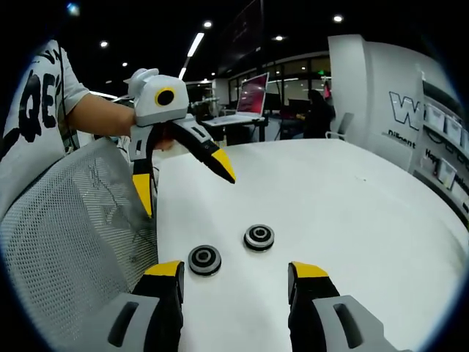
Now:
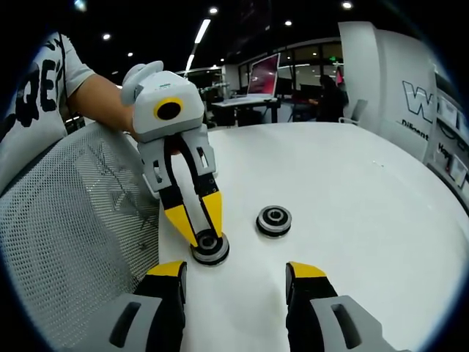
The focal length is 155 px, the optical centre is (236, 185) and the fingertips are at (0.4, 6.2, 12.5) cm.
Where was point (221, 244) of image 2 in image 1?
[214, 258]
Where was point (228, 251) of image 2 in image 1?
[220, 265]
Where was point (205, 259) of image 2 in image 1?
[200, 271]
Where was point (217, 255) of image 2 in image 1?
[210, 267]
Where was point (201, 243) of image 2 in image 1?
[197, 257]
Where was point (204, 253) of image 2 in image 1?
[199, 265]
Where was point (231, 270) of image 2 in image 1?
[224, 281]
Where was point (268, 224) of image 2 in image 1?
[254, 240]
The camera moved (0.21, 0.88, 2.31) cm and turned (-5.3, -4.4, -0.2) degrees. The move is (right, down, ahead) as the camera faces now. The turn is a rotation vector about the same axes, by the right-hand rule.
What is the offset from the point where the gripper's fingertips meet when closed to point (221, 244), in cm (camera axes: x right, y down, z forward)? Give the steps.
Match in image 1: (214, 258)
Lens distortion: small
Without the rotation = (214, 258) rotated by (5.3, 4.4, 0.2) degrees = (226, 241)
Shift in x = 226 − 221 = 5 px, too small to triangulate
Depth by eye ≈ 15.4 cm
Right of the camera ≈ -1.5 cm
Down from the camera ≈ 6.2 cm
Offset = (right, down, depth) − fingertips = (-1.5, 6.2, 15.4) − (0.4, 6.2, 12.5) = (-1.9, 0.0, 2.9) cm
Between the fingers? no
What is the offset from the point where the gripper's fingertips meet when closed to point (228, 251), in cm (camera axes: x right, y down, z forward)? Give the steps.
Match in image 1: (220, 265)
Lens distortion: small
Without the rotation = (220, 265) rotated by (5.3, 4.4, 0.2) degrees = (232, 247)
Shift in x = 232 − 228 = 4 px, too small to triangulate
Depth by eye ≈ 15.6 cm
Right of the camera ≈ -0.9 cm
Down from the camera ≈ 7.1 cm
Offset = (right, down, depth) − fingertips = (-0.9, 7.1, 15.6) − (0.4, 6.2, 12.5) = (-1.3, 0.9, 3.1) cm
Between the fingers? no
